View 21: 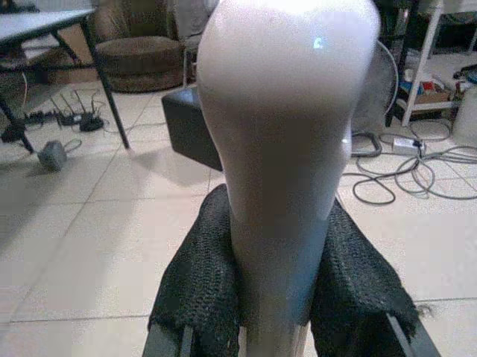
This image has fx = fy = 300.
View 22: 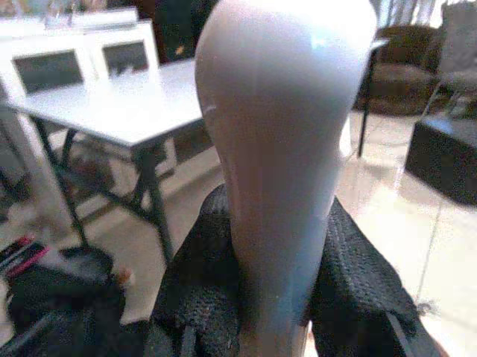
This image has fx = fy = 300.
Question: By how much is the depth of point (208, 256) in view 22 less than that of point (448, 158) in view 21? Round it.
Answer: 124 cm

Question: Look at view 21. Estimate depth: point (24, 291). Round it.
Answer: approx. 90 cm

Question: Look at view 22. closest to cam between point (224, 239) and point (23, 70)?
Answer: point (224, 239)

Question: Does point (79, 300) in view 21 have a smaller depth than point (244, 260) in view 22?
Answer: no

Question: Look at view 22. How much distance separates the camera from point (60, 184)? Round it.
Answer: approx. 104 cm

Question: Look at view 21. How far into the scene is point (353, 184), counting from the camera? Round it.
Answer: approx. 121 cm

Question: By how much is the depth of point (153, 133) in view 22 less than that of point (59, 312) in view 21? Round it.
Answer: 27 cm

